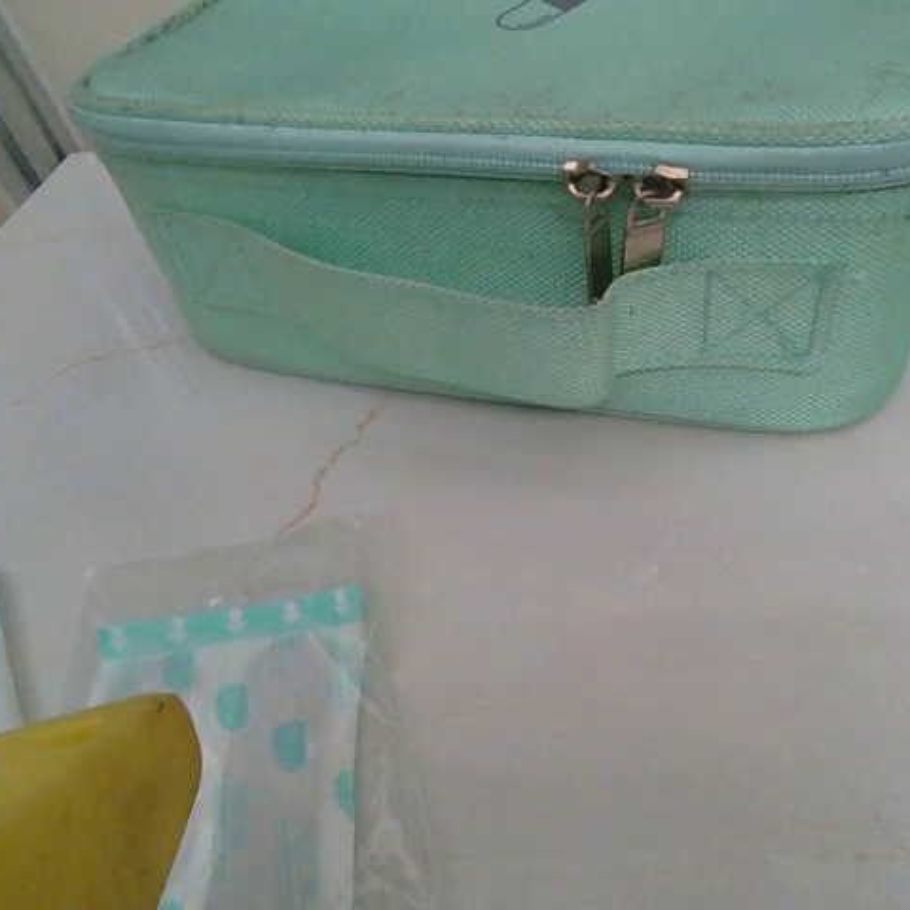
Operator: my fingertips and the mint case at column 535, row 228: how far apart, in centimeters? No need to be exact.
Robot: Approximately 12 centimeters.
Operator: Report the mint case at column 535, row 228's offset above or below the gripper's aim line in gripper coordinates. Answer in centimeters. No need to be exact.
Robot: Up: 4 centimeters.
